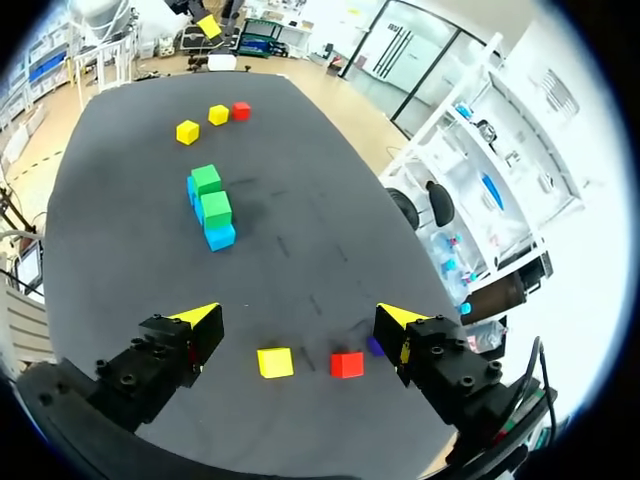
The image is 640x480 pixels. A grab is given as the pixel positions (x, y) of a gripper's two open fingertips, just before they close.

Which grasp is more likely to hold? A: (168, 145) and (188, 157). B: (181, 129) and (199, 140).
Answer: B

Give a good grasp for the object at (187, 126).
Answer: [[180, 145], [201, 131]]

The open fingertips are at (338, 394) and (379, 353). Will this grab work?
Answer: No

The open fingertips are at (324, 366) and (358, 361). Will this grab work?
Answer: Yes

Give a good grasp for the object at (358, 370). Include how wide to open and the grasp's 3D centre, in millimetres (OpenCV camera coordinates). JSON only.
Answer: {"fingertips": [[313, 379], [362, 342]], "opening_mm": 84, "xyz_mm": [42, 160, 228]}

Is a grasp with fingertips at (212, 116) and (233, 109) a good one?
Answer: No

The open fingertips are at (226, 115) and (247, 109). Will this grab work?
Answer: Yes

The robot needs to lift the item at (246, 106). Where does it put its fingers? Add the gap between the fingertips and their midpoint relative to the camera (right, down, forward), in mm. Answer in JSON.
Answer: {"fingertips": [[226, 112], [253, 116]], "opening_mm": 59, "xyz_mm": [-144, -258, 390]}

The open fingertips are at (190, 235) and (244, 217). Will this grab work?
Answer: Yes

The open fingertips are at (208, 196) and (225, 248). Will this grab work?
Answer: No

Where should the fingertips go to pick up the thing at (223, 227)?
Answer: [[195, 229], [237, 216]]

